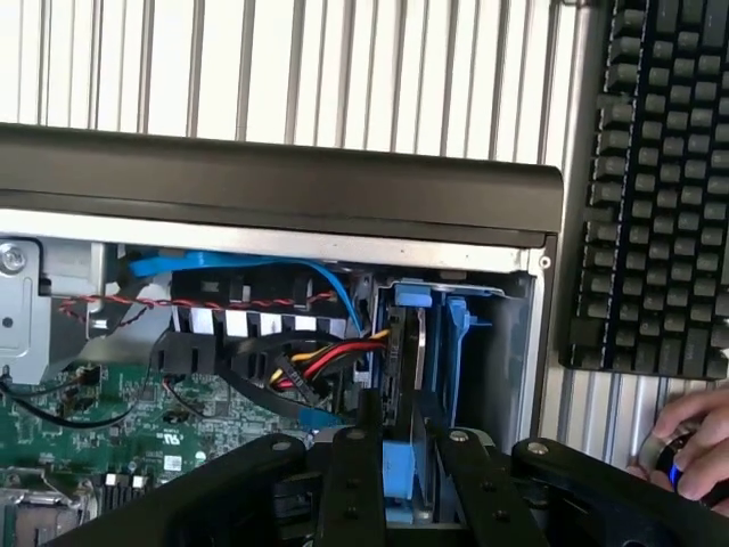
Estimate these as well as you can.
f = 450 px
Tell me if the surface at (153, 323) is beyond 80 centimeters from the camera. no
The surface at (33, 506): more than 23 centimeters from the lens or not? yes
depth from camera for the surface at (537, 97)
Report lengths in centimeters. I'd estimate 36.5 centimeters.
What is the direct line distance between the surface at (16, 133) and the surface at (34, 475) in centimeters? 29.1 centimeters or so.
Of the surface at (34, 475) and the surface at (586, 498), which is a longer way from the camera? The surface at (34, 475) is the more distant one.
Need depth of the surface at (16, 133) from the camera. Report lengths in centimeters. About 19.2 centimeters from the camera.
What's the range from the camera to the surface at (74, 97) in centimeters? The depth is 35.7 centimeters.
